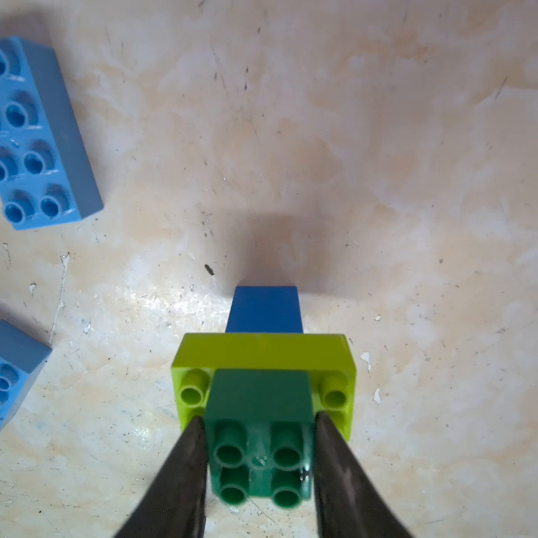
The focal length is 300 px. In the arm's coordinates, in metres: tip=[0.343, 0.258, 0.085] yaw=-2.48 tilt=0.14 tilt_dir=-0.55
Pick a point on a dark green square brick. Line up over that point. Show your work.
Dark green square brick: pixel (260, 415)
Where the gripper would land: (260, 432)
Error right in the image: about 0.000 m
Error up in the image: about 0.014 m
Image right, in the arm's axes = (cos(yaw), sin(yaw)) = (cos(-2.48), sin(-2.48)) = (-0.789, -0.614)
Image up, in the arm's axes = (-sin(yaw), cos(yaw)) = (0.614, -0.789)
Move = error right * image right + error up * image up = 0.000 * (-0.789, -0.614) + 0.014 * (0.614, -0.789) = (0.009, -0.011) m
New position = tip + move = (0.343, 0.258) + (0.009, -0.011) = (0.352, 0.247) m
Distance to move = sqrt(0.009^2 + (-0.011)^2) = 0.014 m
Lined up already (within 0.02 m)? 0.014 < 0.02, so yes
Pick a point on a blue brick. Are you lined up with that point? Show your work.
Blue brick: pixel (265, 310)
Where the gripper would land: (260, 432)
Error right in the image: about 0.000 m
Error up in the image: about 0.014 m
Image right, in the arm's axes = (cos(yaw), sin(yaw)) = (cos(-2.48), sin(-2.48)) = (-0.789, -0.614)
Image up, in the arm's axes = (-sin(yaw), cos(yaw)) = (0.614, -0.789)
Move = error right * image right + error up * image up = 0.000 * (-0.789, -0.614) + 0.014 * (0.614, -0.789) = (0.009, -0.011) m
New position = tip + move = (0.343, 0.258) + (0.009, -0.011) = (0.352, 0.247) m
Distance to move = sqrt(0.009^2 + (-0.011)^2) = 0.014 m
Lined up (within 0.02 m)? 0.014 < 0.02, so yes
